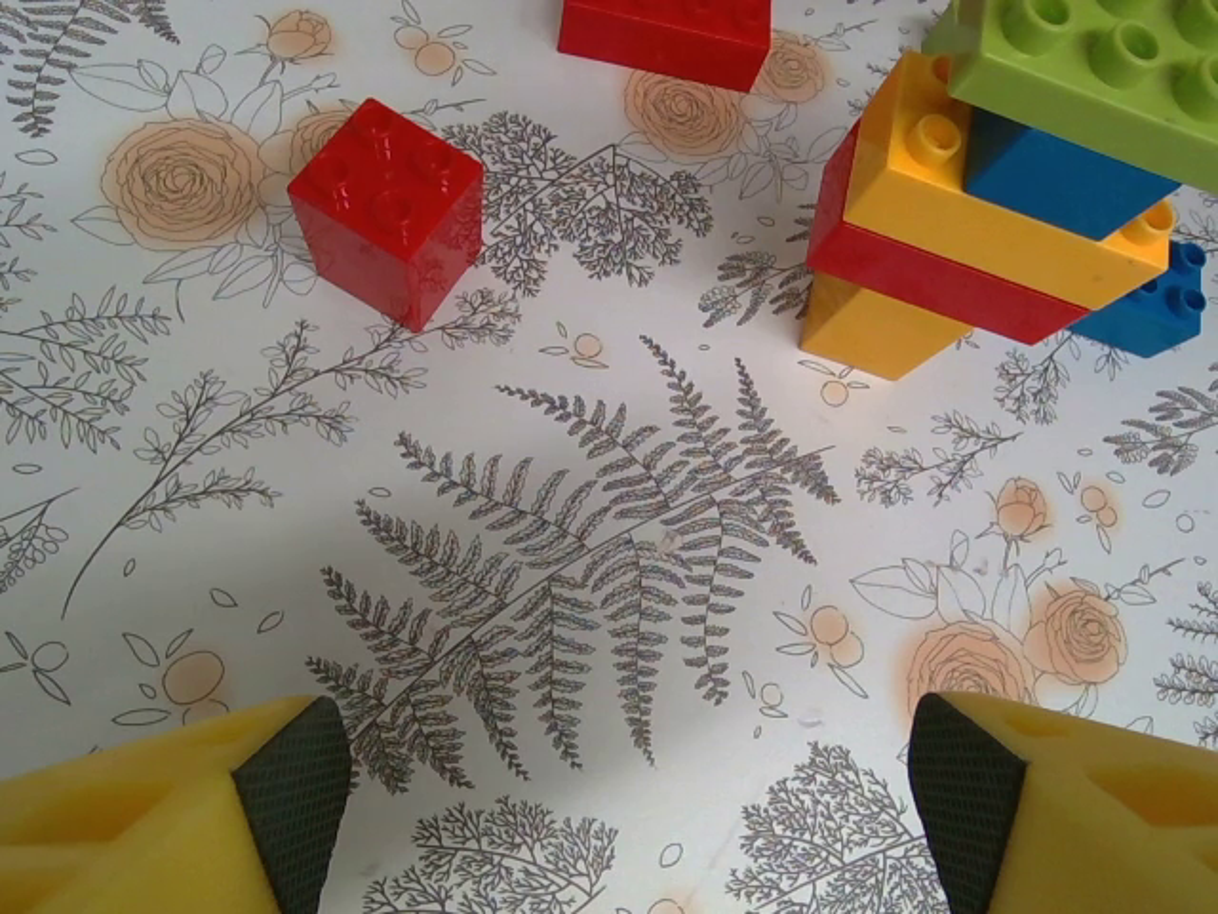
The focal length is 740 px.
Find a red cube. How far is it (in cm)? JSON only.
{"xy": [389, 206], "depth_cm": 16.4}
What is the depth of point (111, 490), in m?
0.174
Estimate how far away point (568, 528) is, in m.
0.192
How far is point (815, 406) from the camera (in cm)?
21.5
